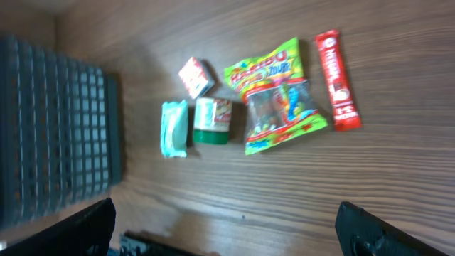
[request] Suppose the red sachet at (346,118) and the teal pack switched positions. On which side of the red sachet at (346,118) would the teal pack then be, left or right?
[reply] right
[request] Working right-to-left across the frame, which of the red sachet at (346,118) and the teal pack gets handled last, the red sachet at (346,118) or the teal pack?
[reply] the teal pack
